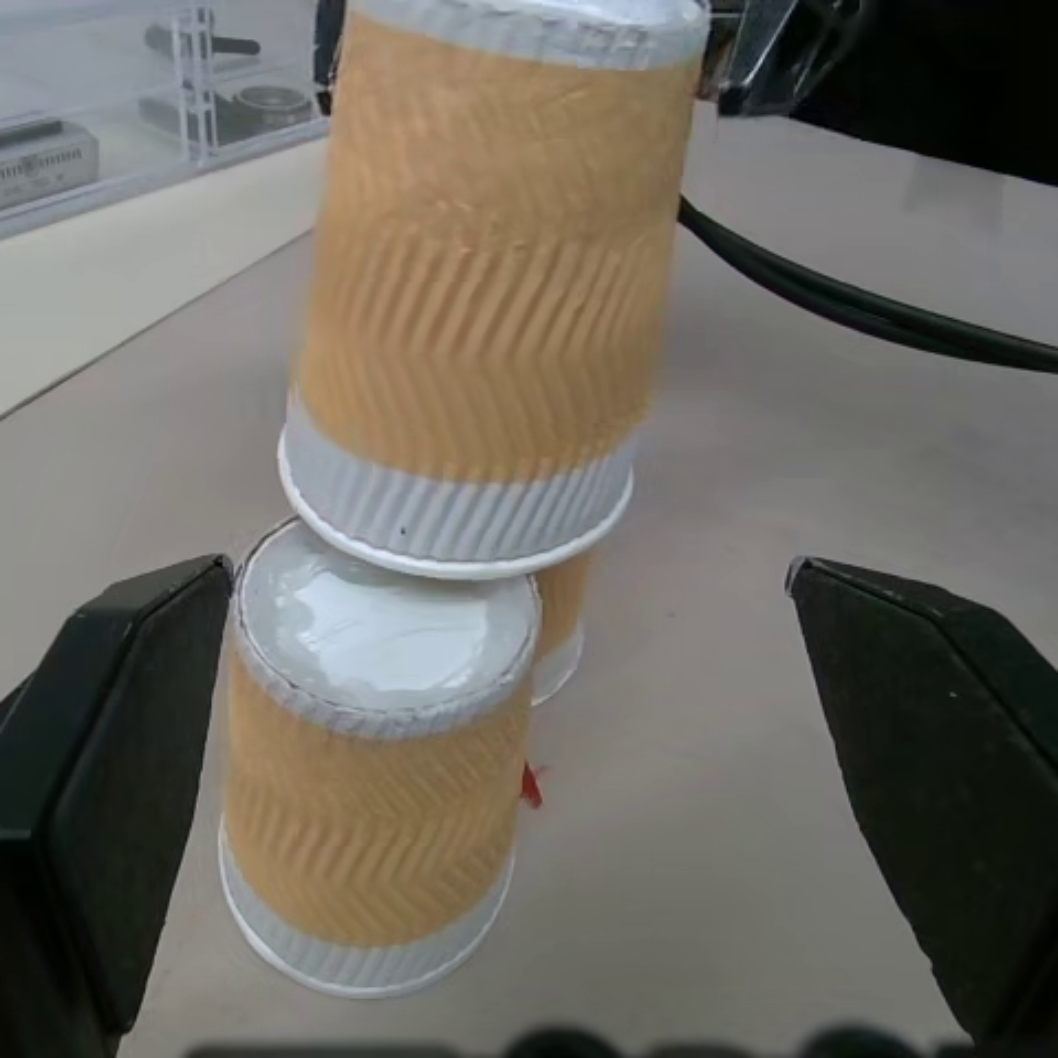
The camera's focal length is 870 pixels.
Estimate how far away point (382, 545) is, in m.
0.145
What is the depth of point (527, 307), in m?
0.122
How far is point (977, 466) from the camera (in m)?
0.351
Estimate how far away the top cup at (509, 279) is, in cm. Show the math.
Actual size ≈ 5.4 cm
Edge pixels: (318, 250), (664, 304)
Size in the image = √((664 − 318)² + (304 − 250)²) = 350 px
Distance from the camera = focal length × actual size ÷ size in the image = 870 × 5.4 ÷ 350 = 13.4 cm
